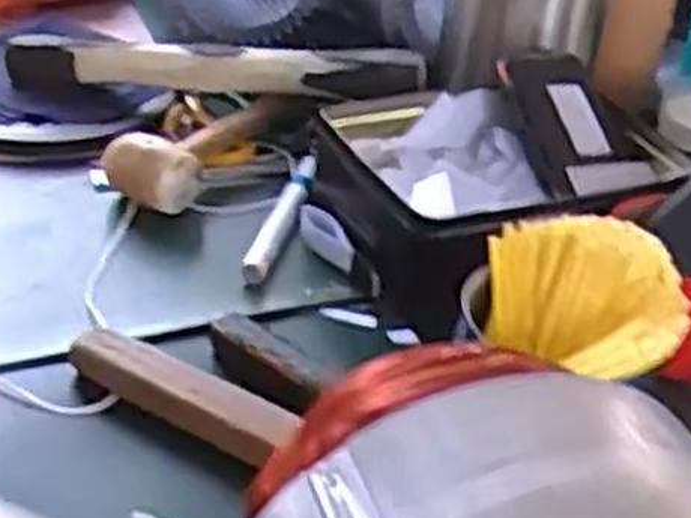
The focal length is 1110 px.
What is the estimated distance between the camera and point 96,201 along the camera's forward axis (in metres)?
0.75

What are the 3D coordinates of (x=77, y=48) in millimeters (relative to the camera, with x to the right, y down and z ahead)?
(-203, -159, 824)

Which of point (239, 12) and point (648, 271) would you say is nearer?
point (648, 271)

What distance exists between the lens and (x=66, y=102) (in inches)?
32.35

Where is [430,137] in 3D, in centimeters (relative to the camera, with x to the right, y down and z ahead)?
(5.7, -8.3, 75.6)

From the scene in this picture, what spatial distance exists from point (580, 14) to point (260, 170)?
258 millimetres

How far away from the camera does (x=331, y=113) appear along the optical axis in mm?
739

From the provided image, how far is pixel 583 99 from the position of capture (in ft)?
2.54

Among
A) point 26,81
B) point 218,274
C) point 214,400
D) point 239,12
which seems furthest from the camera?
point 239,12

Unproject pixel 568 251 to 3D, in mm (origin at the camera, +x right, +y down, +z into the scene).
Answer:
(111, -4, 569)

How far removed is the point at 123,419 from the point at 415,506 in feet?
1.08

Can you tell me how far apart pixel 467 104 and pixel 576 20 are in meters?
0.11

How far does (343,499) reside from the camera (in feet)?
0.94

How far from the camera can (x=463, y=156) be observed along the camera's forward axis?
29.98 inches

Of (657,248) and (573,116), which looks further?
(573,116)

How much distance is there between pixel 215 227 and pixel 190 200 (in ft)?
0.08

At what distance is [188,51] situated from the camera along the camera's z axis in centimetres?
81.9

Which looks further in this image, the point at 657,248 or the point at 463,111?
the point at 463,111

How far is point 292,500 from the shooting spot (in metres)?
0.30

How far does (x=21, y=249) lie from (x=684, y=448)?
1.566 ft

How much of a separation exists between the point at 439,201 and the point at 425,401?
354 mm

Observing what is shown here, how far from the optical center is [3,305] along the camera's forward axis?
63.4cm

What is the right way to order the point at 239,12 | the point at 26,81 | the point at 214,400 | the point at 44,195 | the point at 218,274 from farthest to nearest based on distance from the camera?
the point at 239,12
the point at 26,81
the point at 44,195
the point at 218,274
the point at 214,400
